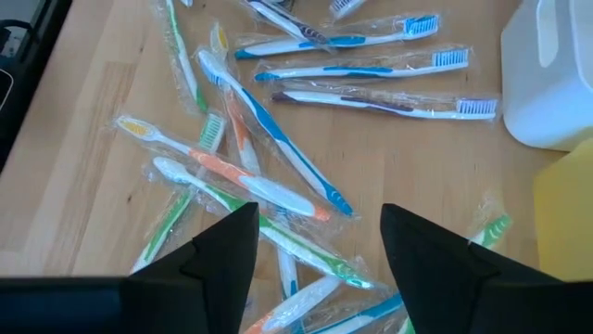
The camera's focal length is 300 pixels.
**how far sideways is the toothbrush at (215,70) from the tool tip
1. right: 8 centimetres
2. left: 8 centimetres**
2.

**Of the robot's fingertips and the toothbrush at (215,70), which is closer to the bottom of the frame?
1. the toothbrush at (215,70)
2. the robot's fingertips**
2.

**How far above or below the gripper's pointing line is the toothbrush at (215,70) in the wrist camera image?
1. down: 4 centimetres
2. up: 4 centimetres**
2.

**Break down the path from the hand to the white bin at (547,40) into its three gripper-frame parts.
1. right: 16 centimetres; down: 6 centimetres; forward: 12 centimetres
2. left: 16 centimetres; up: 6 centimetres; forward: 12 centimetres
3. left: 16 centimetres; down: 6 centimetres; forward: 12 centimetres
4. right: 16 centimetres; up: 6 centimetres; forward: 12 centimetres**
4.

